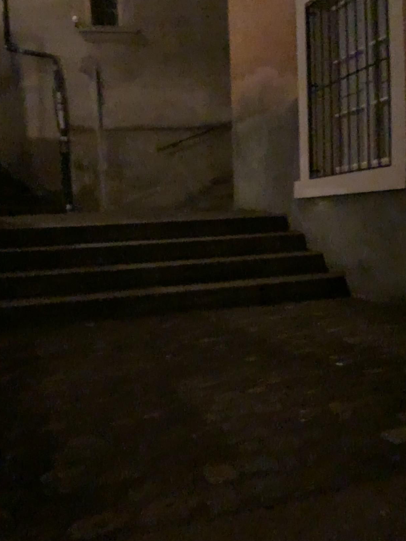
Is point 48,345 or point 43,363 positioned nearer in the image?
point 43,363

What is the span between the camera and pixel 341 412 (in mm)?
1784

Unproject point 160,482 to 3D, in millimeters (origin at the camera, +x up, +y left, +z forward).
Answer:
(-544, 110, 1384)

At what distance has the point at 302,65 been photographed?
4.49 meters

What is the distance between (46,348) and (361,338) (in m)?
1.63

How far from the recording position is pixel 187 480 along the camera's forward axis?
1.39 metres

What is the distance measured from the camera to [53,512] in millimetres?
1265

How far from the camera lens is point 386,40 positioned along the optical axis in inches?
136

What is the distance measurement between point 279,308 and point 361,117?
1.51m

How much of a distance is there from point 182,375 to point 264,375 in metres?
0.34

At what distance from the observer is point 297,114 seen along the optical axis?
4.63m

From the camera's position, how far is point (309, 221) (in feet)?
15.1

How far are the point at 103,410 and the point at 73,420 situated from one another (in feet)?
0.40

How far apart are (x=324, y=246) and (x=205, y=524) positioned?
3.40 m

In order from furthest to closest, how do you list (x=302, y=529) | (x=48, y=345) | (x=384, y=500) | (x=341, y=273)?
(x=341, y=273)
(x=48, y=345)
(x=384, y=500)
(x=302, y=529)

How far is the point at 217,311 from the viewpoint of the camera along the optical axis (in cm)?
359

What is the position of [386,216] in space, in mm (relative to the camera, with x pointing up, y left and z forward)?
(359, -1220, 3555)

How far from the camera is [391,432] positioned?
1614 millimetres

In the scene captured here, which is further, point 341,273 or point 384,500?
point 341,273

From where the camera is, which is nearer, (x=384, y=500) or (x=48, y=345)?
(x=384, y=500)

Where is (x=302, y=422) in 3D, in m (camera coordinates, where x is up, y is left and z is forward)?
(-0.48, -0.31, 1.72)

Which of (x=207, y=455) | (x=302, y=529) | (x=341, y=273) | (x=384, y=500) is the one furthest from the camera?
(x=341, y=273)

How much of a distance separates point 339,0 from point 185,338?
9.72ft
